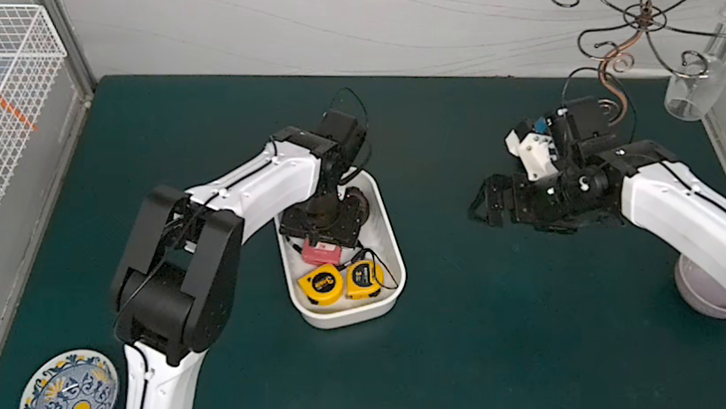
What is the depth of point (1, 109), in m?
0.68
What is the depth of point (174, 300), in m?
0.55
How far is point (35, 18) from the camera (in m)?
0.75
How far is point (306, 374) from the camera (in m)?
0.90
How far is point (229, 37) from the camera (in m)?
1.20
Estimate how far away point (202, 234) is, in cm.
55.2
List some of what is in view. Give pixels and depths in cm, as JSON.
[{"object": "white storage box", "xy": [378, 237], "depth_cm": 100.7}, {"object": "pink tape measure", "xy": [316, 252], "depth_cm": 97.4}, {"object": "black yellow tape measure", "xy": [364, 278], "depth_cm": 94.3}, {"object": "clear glass cup", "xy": [688, 96], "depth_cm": 99.2}, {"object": "brown metal jewelry stand", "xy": [612, 40], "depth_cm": 82.7}, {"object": "blue yellow patterned plate", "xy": [77, 393], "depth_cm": 84.8}]
